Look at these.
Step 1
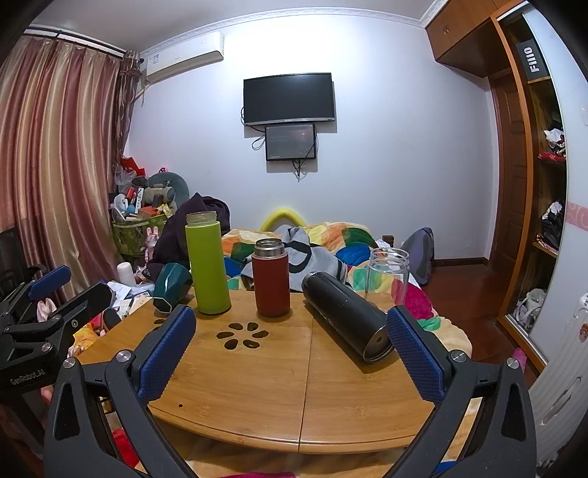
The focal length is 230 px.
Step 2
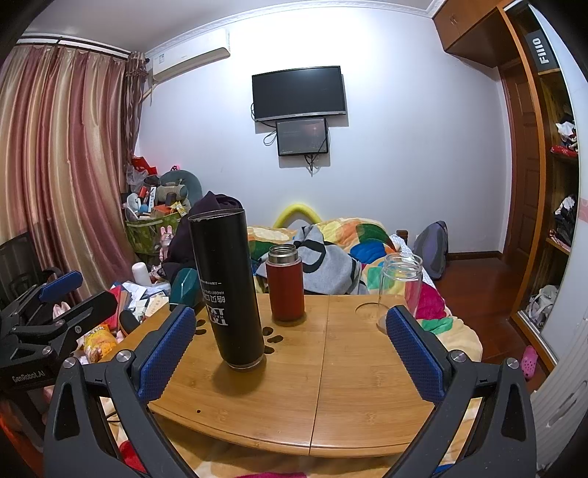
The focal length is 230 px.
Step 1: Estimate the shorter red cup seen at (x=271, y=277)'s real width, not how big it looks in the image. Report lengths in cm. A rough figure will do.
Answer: 6 cm.
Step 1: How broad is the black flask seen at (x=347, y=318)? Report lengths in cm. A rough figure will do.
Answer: 6 cm.
